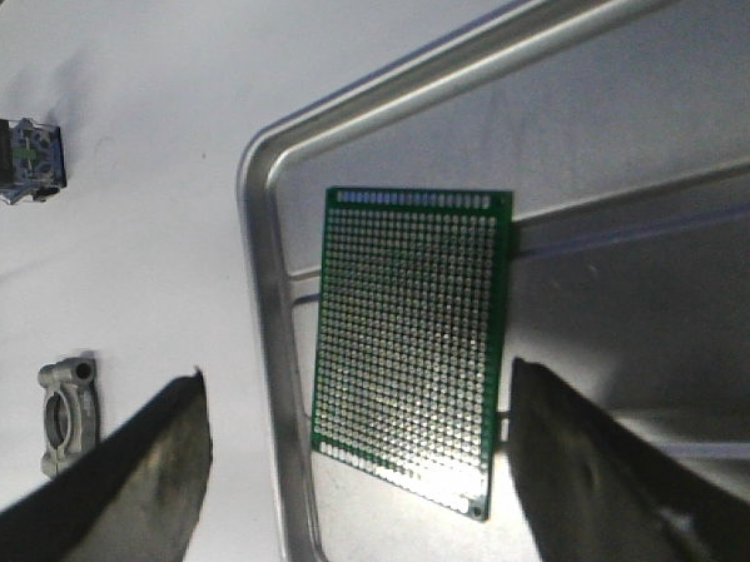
The lateral correction needed for the grey clamp block near x=69, y=398 is to the left.
Pointing the fingers straight at the green circuit board near x=415, y=260 calls for a shift of 1.5 centimeters right and 1.1 centimeters up.
Looking down the gripper's axis, the fingertips are behind the green circuit board near x=415, y=260 by 5.2 centimeters.
From the viewpoint of this photo, the grey clamp block near x=69, y=398 is 28.0 centimeters away.
